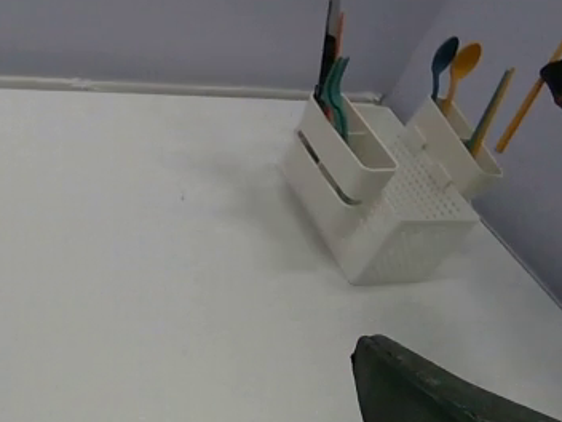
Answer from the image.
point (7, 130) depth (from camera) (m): 0.634
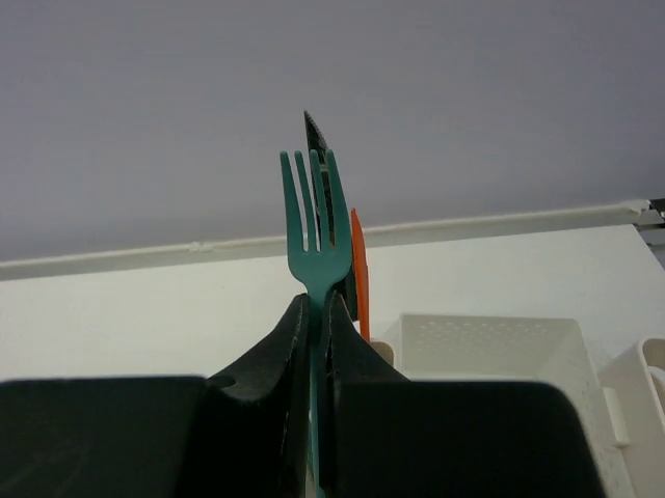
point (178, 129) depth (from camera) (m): 0.373
